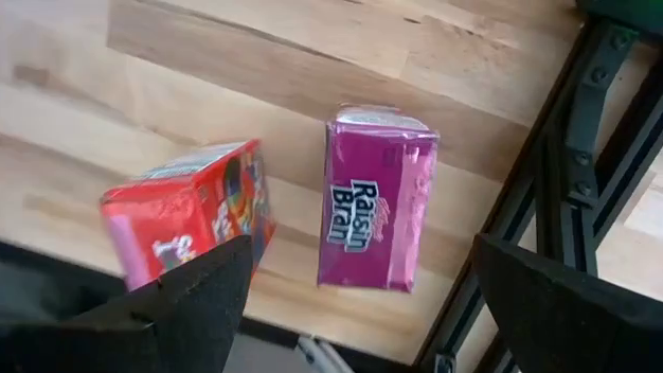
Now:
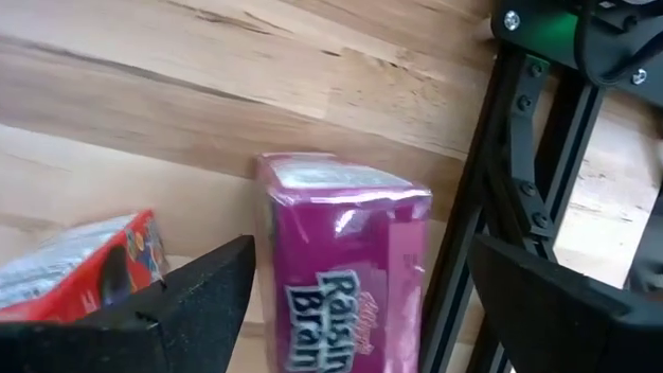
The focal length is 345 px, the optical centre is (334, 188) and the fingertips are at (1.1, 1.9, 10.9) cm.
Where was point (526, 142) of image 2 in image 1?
[593, 114]
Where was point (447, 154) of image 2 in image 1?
[514, 120]
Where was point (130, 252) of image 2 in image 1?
[243, 164]
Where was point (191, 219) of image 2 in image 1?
[285, 151]
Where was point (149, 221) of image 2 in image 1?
[257, 147]
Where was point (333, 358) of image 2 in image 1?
[355, 238]
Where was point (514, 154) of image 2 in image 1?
[574, 123]
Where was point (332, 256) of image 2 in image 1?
[361, 170]
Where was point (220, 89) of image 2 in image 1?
[317, 49]
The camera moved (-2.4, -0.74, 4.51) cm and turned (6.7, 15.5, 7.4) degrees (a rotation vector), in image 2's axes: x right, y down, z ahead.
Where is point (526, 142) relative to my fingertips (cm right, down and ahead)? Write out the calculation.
In image 1: (593, 114)
Lens distortion: small
Corrected for the turn = (593, 114) rotated by (-6.7, -15.5, -7.4) degrees = (459, 141)
Shift in x = 459 - 526 = -67 px
Pixels from centre = 459 - 334 = 125 px
Depth = (focal length · move right - pixels from centre · move ahead) / shift = (345 · (-2.4) - 125 · 4.51) / (-67) = (-828 - 563.75) / (-67) = -1391.75 / (-67) = 20.8 cm
Right of the camera = (x - centre x) · depth / focal length = (526 - 334) · 20.8 / 345 = 11.6 cm
Down from the camera = (y - centre y) · depth / focal length = (142 - 188) · 20.8 / 345 = -2.8 cm
Offset = (right, down, depth) - fingertips = (11.6, -2.8, 20.8) - (1.1, 1.9, 10.9) = (10.5, -4.7, 9.9) cm
Would the fingertips close on that exact spot? no
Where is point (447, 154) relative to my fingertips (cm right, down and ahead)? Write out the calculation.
In image 1: (514, 120)
Lens distortion: small
Corrected for the turn = (514, 120) rotated by (-6.7, -15.5, -7.4) degrees = (399, 151)
Shift in x = 399 - 447 = -48 px
Pixels from centre = 399 - 334 = 65 px
Depth = (focal length · move right - pixels from centre · move ahead) / shift = (345 · (-2.4) - 65 · 4.51) / (-48) = (-828 - 293.15) / (-48) = -1121.15 / (-48) = 23.4 cm
Right of the camera = (x - centre x) · depth / focal length = (447 - 334) · 23.4 / 345 = 7.7 cm
Down from the camera = (y - centre y) · depth / focal length = (154 - 188) · 23.4 / 345 = -2.3 cm
Offset = (right, down, depth) - fingertips = (7.7, -2.3, 23.4) - (1.1, 1.9, 10.9) = (6.6, -4.2, 12.5) cm
Would the fingertips close on that exact spot? no
